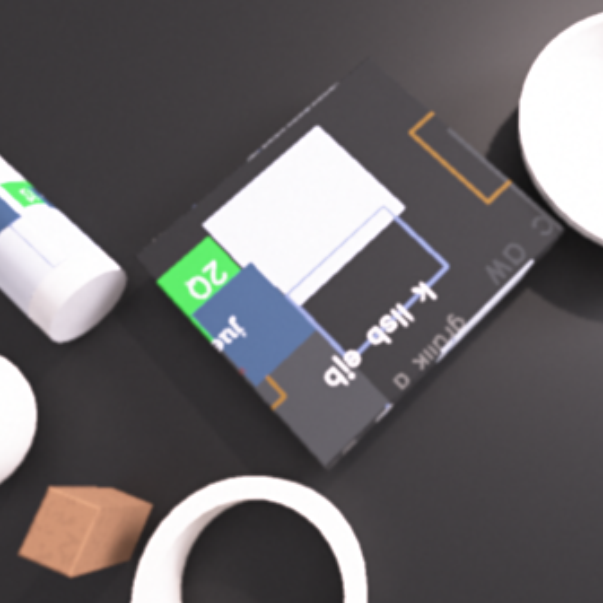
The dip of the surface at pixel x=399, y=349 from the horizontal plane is 0 degrees.
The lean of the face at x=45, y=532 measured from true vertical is 90 degrees.
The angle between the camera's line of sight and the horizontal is 75 degrees.
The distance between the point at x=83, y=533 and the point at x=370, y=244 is 17 cm.
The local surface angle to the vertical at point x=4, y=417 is 27 degrees.
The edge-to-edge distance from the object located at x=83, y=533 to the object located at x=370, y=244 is 7 cm.
